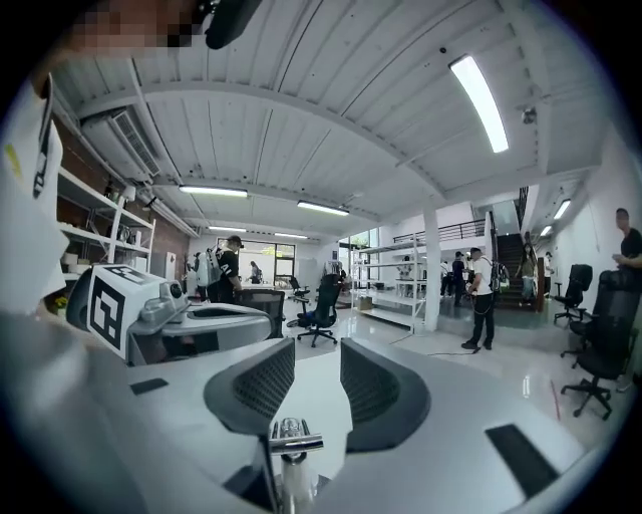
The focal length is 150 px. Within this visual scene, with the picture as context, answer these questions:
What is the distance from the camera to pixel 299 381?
18.02 inches

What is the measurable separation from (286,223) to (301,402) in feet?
14.484

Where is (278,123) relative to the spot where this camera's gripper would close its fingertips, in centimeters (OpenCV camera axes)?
(-46.9, -165.6, 126.1)

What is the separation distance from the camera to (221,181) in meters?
2.353

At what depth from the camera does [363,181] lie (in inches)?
97.20

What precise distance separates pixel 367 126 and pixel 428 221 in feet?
7.566

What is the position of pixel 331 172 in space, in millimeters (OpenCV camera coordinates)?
(199, -1497, 2299)

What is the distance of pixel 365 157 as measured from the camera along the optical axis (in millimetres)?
1872

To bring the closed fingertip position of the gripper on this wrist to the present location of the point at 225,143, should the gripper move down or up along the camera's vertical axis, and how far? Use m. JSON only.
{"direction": "up", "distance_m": 1.671}

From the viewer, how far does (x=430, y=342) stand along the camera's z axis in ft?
6.723

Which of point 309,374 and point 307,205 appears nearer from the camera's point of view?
point 309,374

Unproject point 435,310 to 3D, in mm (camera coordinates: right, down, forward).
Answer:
(2321, 965, 2524)

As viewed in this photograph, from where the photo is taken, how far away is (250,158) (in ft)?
6.272

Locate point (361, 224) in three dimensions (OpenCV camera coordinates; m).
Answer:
(1.276, -1.151, 4.438)

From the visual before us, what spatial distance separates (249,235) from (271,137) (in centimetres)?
321.2

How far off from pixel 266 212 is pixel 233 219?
1020mm

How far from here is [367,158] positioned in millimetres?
1889

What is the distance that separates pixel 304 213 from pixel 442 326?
416.6cm

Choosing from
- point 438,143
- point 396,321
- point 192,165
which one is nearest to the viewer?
point 438,143

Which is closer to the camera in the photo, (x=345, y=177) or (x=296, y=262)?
(x=345, y=177)

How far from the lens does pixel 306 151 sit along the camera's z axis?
183.3 centimetres

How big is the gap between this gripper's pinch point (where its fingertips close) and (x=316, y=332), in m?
2.520

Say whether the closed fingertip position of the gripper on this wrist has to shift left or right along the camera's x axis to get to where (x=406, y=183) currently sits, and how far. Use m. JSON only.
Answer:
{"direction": "right", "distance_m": 1.587}

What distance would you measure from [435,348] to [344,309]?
268.1cm

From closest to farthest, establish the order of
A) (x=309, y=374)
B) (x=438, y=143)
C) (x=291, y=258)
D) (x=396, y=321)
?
(x=309, y=374) → (x=438, y=143) → (x=396, y=321) → (x=291, y=258)

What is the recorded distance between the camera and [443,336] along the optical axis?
2.163 meters

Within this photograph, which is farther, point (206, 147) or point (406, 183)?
point (406, 183)
